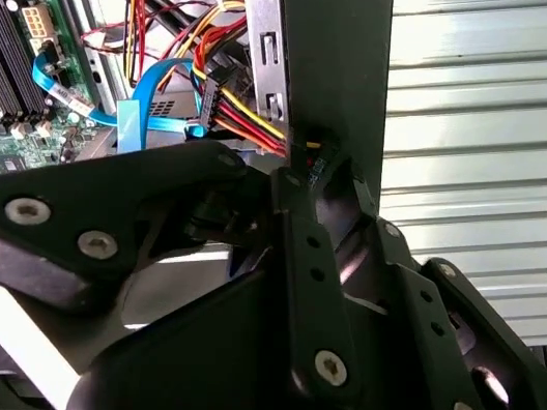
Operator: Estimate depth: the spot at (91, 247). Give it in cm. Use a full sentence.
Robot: From the viewpoint of this photo, the spot at (91, 247) is 7.1cm away.
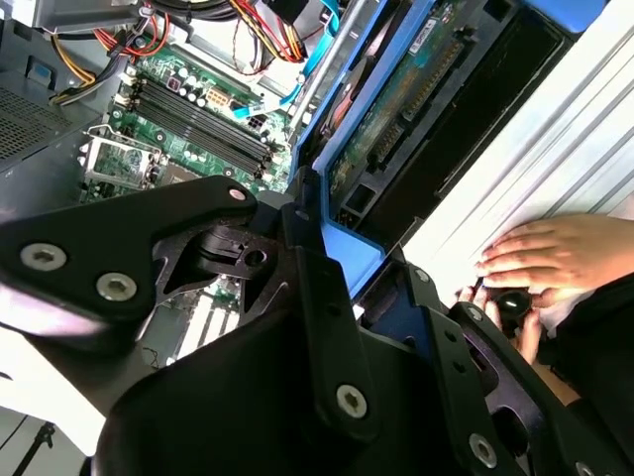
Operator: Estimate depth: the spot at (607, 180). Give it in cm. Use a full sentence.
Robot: From the viewpoint of this photo, the spot at (607, 180) is 42.4cm away.
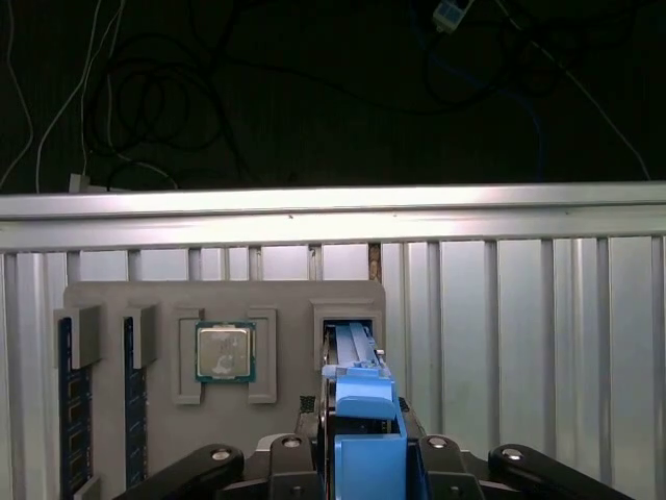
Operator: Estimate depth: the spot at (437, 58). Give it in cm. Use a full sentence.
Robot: From the viewpoint of this photo, the spot at (437, 58) is 111.2cm away.
